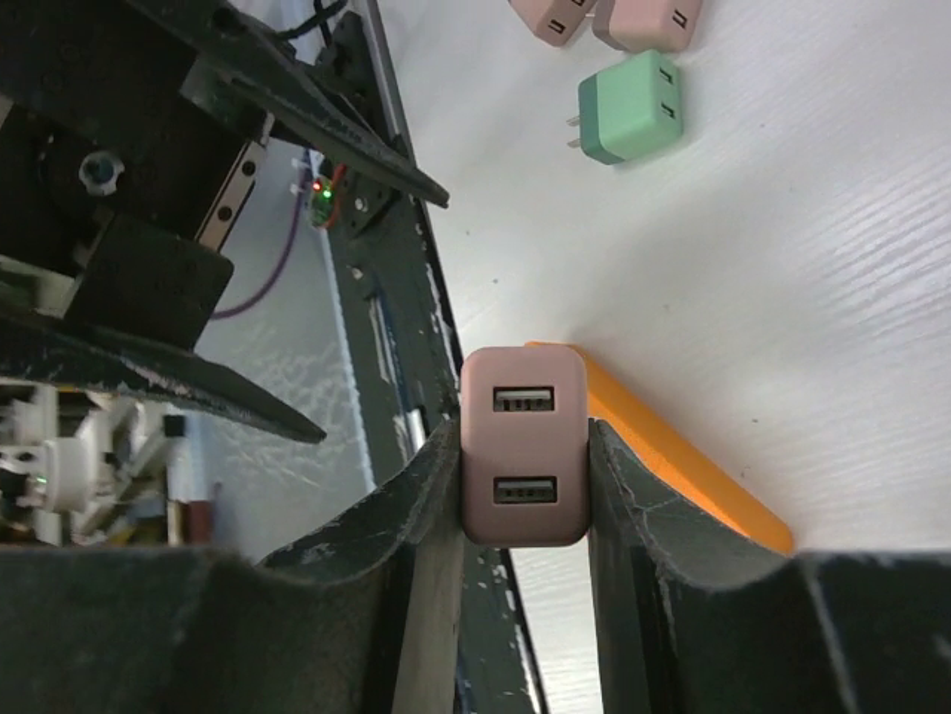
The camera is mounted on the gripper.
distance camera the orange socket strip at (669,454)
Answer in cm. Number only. 28.1
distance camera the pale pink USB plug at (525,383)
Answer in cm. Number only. 12.8
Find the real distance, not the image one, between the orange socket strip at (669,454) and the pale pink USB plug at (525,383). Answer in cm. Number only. 16.8
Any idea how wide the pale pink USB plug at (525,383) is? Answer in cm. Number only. 2.4
